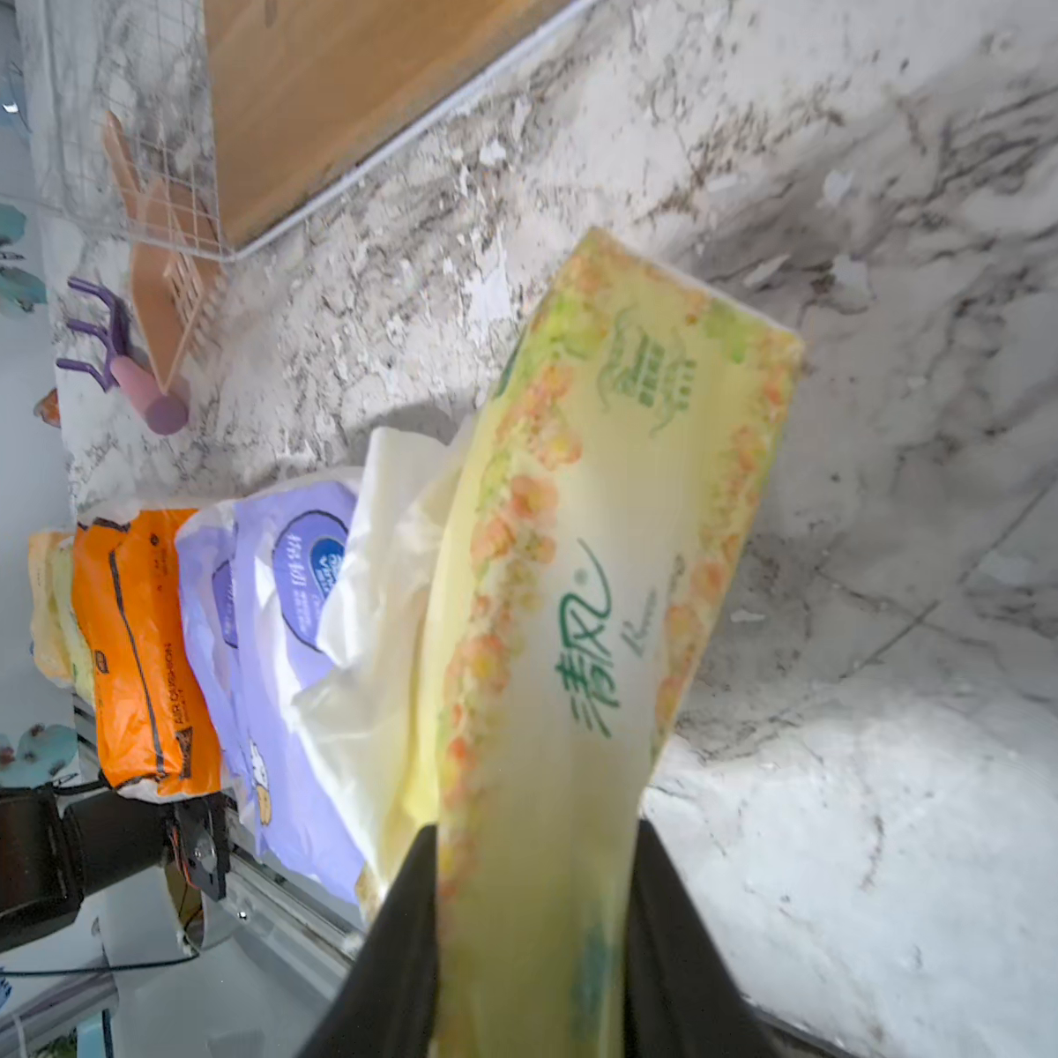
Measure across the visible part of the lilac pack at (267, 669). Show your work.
Actual size ≈ 13.3 cm
Opposite edges: (264, 493), (272, 851)
Apparent size = √((272 − 264)² + (851 − 493)²) = 358 px
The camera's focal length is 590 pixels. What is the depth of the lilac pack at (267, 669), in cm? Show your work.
Distance from the camera = focal length × actual size / apparent size = 590 × 13.3 / 358 = 21.9 cm
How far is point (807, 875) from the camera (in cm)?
16.0
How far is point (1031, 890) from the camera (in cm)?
12.9
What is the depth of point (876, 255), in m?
0.138
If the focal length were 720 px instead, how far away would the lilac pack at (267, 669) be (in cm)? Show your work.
Distance from the camera = focal length × actual size / apparent size = 720 × 13.3 / 358 = 26.7 cm
